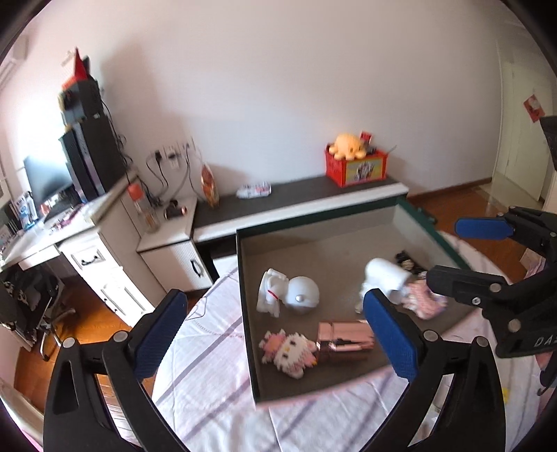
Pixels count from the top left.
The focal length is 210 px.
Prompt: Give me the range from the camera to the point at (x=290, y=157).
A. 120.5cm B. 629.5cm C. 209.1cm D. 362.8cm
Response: A

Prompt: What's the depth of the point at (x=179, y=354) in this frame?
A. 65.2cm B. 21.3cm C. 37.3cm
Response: B

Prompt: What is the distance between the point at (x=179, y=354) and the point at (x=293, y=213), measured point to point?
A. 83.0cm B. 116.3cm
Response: A

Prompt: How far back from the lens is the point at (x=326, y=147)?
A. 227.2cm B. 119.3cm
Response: B

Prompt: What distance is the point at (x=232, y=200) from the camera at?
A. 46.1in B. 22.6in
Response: A

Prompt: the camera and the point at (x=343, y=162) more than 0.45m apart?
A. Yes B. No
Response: A

